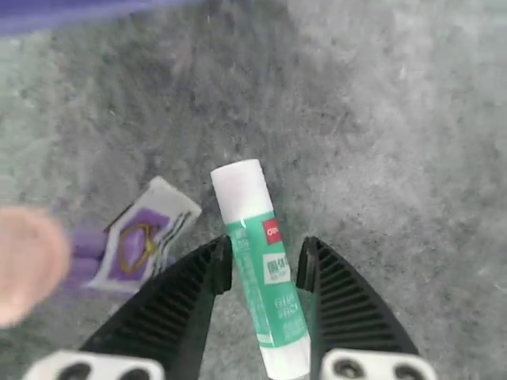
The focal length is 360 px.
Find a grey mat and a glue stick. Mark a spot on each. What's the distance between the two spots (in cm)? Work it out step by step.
Grey mat: at (380, 119), depth ≈ 14.9 cm
Glue stick: at (252, 238), depth ≈ 13.1 cm
Difference across the image ≈ 7.1 cm
Depth difference = 14.9 − 13.1 = 1.8 cm
Straight-line distance = √(difference across the image² + depth difference²) = √(7.1² + 1.8²) = 7.3 cm
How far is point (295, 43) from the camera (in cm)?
15.2
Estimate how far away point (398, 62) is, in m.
0.150
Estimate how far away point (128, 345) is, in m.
0.081
